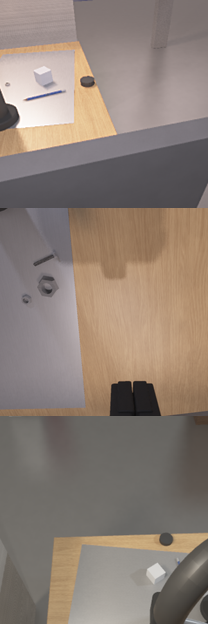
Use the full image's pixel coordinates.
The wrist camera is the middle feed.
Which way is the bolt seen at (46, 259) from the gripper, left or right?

Left, no doubt.

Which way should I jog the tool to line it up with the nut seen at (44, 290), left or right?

Easy: left.

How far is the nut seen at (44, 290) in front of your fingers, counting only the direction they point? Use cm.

Estimated 17.8 centimetres.

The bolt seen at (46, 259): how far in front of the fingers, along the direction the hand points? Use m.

0.180 metres more.

